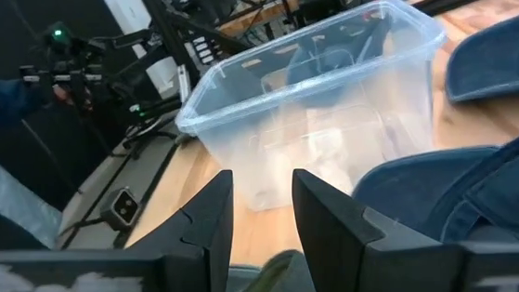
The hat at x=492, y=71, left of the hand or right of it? Right
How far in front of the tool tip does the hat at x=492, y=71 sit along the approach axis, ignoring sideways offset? 11.7 in
